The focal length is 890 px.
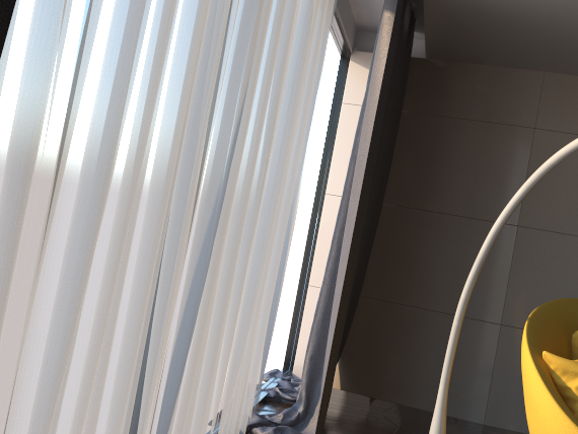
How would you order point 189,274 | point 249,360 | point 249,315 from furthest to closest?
1. point 249,360
2. point 249,315
3. point 189,274

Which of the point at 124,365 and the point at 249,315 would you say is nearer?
the point at 124,365

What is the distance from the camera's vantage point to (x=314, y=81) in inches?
190

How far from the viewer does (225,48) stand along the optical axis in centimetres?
292

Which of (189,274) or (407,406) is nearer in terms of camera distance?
(189,274)

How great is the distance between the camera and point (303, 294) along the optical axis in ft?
22.3

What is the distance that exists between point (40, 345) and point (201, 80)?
1044 millimetres

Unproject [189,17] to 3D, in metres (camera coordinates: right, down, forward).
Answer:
(-0.27, -0.54, 2.44)

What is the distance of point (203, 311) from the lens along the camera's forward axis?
3241 mm

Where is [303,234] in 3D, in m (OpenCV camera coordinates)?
(0.11, 0.12, 6.20)

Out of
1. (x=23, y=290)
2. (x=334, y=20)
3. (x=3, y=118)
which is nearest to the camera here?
(x=3, y=118)

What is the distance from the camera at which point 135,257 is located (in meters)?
2.43

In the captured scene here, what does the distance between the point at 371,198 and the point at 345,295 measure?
0.86 metres

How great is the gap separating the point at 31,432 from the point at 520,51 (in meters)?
4.55

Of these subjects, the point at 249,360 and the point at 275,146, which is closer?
the point at 275,146

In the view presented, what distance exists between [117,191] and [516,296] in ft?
14.5

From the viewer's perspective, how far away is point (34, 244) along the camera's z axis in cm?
179

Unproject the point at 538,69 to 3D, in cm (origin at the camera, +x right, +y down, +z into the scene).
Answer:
(175, -103, 610)

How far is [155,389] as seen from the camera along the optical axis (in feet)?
9.39

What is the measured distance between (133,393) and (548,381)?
2.14m

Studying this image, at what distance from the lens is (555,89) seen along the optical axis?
6094 millimetres

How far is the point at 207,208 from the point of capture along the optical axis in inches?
119

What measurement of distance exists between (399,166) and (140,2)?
15.3ft
